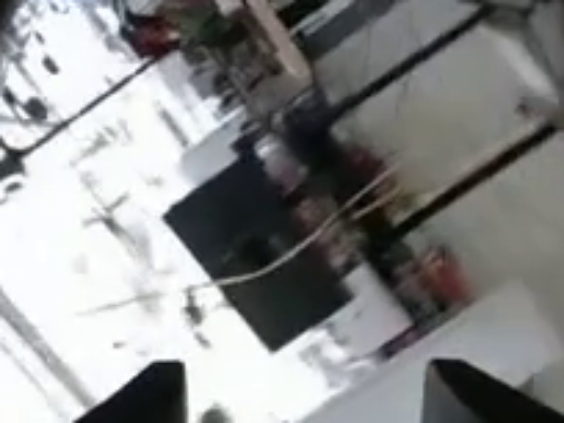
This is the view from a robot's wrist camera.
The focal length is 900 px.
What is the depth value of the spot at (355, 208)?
About 316.7cm

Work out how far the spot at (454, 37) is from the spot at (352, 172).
About 63.0cm

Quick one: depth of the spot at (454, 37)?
About 328.5cm

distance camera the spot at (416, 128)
About 344.1cm

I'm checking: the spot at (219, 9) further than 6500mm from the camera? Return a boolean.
False

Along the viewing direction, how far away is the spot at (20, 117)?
About 379.0cm

